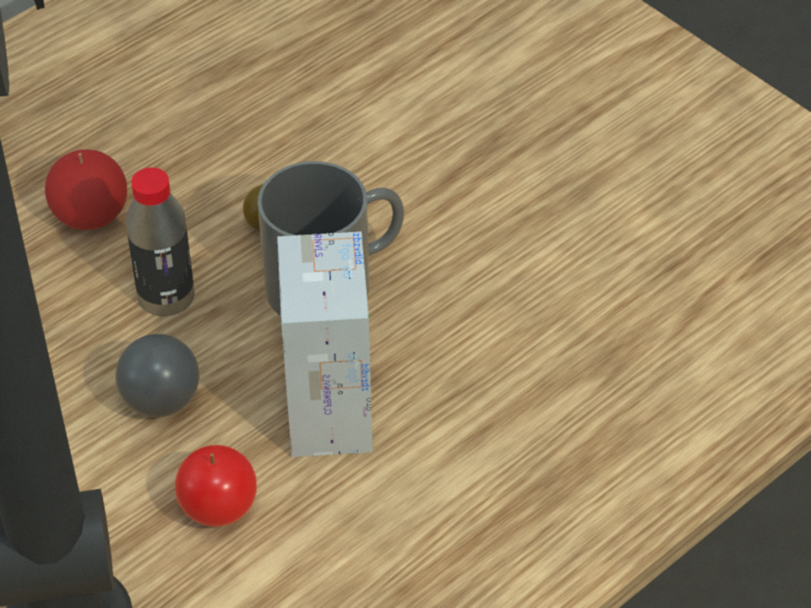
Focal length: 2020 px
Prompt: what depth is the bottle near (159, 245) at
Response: About 1.6 meters

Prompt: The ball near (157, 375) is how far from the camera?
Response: About 1.6 meters

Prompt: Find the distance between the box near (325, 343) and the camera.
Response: About 1.5 meters

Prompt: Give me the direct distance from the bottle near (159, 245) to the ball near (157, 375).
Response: About 0.1 meters

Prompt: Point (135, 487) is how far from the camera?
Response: About 1.6 meters

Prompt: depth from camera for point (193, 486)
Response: About 1.5 meters

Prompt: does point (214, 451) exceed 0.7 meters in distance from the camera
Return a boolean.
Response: True

